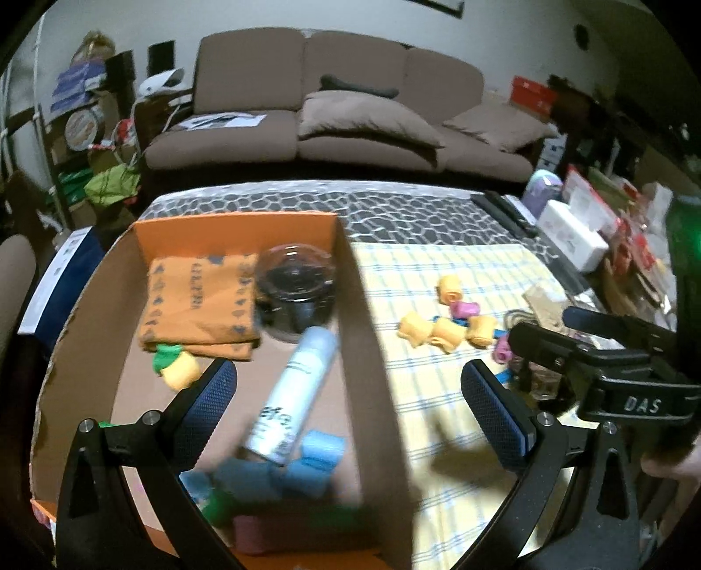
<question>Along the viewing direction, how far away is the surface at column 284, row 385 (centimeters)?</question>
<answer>19.4cm</answer>
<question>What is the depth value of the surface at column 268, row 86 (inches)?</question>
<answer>43.3in</answer>
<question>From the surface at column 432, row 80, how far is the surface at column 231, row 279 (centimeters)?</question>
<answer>169.6cm</answer>
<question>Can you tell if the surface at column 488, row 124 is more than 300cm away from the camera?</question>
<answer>no</answer>
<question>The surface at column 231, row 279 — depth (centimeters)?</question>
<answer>26.0cm</answer>
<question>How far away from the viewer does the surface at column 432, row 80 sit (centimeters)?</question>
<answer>125.0cm</answer>
